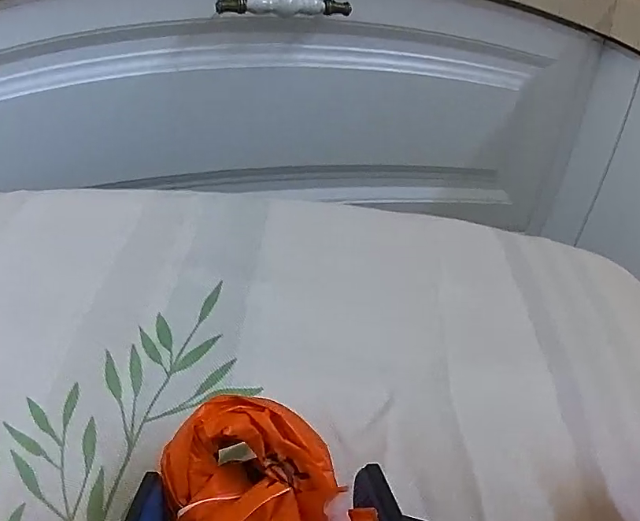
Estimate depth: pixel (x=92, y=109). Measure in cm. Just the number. 40.4
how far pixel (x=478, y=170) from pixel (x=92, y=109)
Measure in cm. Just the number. 44.6
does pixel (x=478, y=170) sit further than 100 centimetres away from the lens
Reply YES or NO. NO
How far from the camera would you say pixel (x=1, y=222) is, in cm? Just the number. 21.9
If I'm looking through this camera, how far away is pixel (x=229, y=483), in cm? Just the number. 9.5
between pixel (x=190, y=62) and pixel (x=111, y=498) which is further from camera pixel (x=190, y=62)
